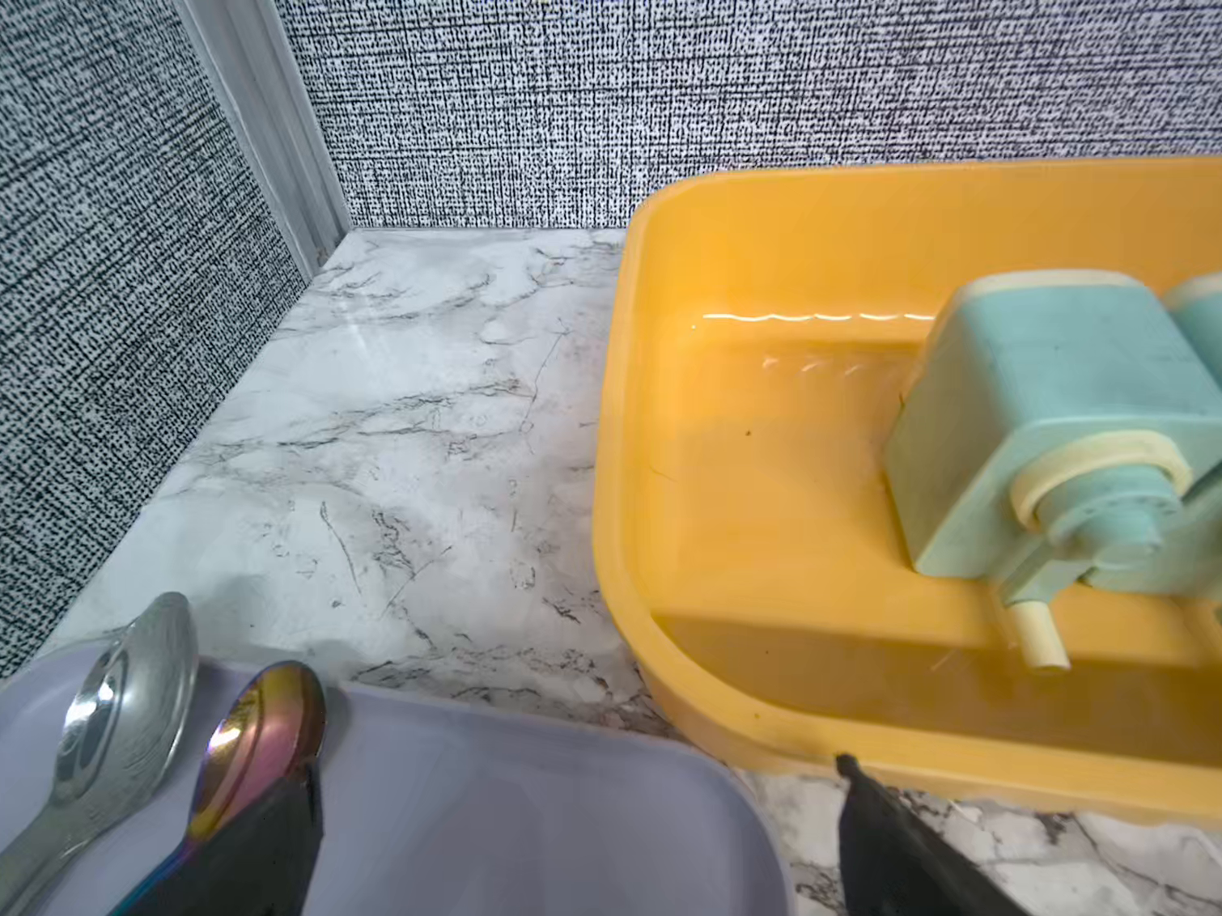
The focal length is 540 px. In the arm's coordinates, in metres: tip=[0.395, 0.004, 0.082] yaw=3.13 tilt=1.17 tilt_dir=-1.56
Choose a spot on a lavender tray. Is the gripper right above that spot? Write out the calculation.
Lavender tray: pixel (525, 849)
Going straight down, the gripper lands at: (579, 867)
Error right in the image ≈ -0.015 m
Error up in the image ≈ 0.004 m
Image right, in the arm's axes = (cos(yaw), sin(yaw)) = (cos(3.13), sin(3.13)) = (-1.000, 0.012)
Image up, in the arm's axes = (-sin(yaw), cos(yaw)) = (-0.012, -1.000)
Move = error right × image right + error up × image up = -0.015 × (-1.000, 0.012) + 0.004 × (-0.012, -1.000) = (0.015, -0.004) m
Target = tip + move = (0.395, 0.004) + (0.015, -0.004) = (0.410, 0.000) m
Length of the move = √(0.015² + (-0.004)²) = 0.016 m
Lined up (within 0.02 m)? 0.016 < 0.02, so yes
